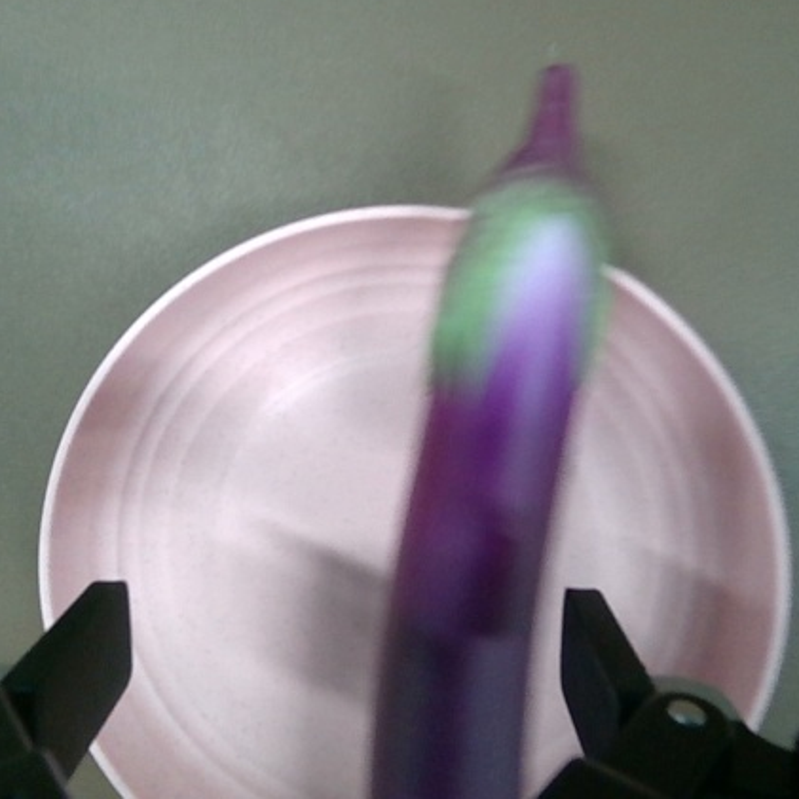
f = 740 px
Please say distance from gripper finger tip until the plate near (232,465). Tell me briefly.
It's 0.067 m.
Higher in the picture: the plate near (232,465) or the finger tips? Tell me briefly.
The plate near (232,465) is higher in the picture.
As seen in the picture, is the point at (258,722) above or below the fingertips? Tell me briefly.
In the picture, the point at (258,722) is below the fingertips.
